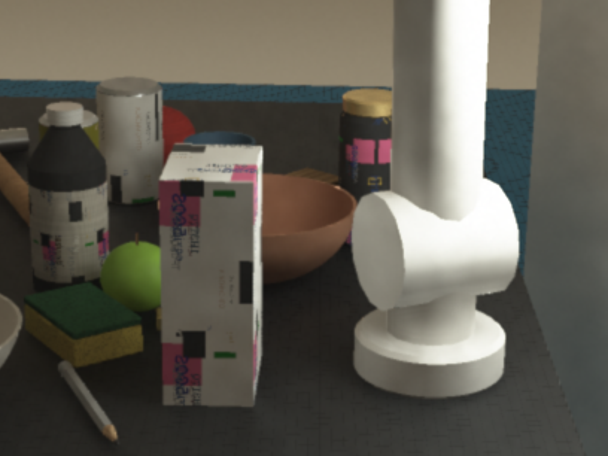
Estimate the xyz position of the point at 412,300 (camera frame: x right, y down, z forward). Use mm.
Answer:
(80, 54, 1097)

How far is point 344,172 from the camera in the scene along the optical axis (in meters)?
1.398

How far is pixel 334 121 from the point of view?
6.102 feet

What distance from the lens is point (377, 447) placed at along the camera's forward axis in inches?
40.95

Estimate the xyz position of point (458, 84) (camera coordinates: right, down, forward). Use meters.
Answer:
(0.110, -0.103, 1.060)

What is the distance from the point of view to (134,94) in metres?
1.492

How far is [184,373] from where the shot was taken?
109.1cm

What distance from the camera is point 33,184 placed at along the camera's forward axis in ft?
4.176

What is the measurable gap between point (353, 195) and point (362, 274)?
0.265m

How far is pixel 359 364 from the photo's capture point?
1.142 metres

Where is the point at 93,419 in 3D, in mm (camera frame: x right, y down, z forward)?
(-150, 137, 1066)

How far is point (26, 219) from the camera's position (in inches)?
57.22

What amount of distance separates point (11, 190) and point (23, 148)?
0.199 m

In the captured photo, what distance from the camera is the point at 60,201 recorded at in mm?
1266
